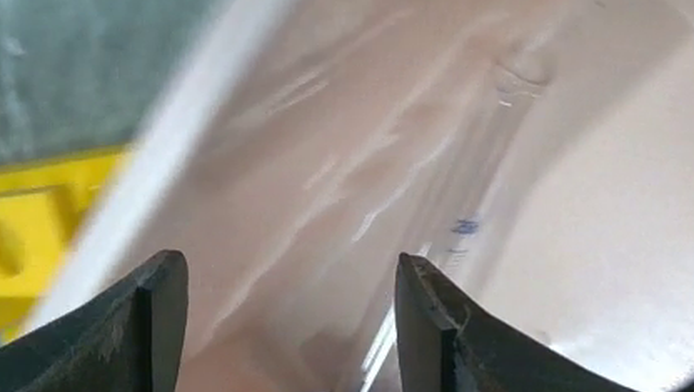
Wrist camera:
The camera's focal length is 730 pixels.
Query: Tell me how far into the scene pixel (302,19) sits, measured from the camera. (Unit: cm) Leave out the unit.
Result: 12.2
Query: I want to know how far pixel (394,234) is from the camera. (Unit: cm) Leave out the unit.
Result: 28.6
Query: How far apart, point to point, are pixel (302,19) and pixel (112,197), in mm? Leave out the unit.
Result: 56
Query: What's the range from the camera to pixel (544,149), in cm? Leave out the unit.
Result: 25.0
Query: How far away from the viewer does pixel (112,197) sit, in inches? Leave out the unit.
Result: 5.8
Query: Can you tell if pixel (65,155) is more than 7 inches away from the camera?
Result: Yes.
